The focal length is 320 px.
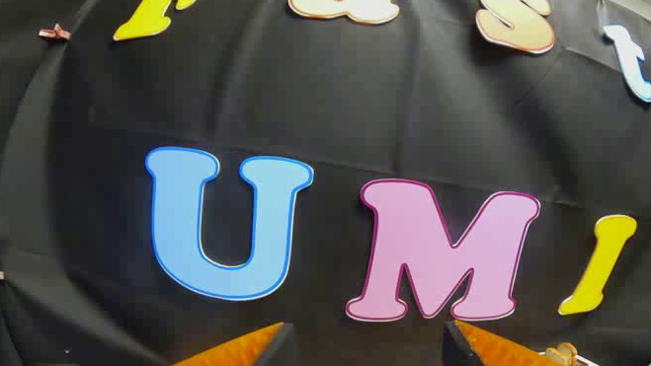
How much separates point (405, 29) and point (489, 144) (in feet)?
0.985

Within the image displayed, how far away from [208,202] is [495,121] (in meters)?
0.547

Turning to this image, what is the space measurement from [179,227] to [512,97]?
688 millimetres

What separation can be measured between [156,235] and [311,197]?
0.329 metres

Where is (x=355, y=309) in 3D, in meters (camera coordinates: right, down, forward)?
(0.048, 0.262, 0.534)

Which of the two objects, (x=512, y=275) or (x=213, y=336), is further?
(x=213, y=336)

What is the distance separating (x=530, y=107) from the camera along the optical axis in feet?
1.609

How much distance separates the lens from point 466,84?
1.674ft

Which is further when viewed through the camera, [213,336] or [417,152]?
[213,336]

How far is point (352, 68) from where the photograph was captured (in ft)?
1.763

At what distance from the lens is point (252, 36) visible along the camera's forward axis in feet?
1.848

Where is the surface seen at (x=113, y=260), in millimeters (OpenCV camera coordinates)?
(-487, 193, 577)

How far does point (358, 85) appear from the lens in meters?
0.534

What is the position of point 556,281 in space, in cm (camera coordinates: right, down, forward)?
(46.4, 23.5, 49.1)

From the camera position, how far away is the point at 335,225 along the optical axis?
529mm

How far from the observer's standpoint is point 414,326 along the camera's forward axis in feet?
1.748

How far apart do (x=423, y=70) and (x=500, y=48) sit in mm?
179

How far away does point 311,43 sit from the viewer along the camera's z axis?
0.550m

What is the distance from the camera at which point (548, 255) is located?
492mm

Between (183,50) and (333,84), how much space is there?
0.345m
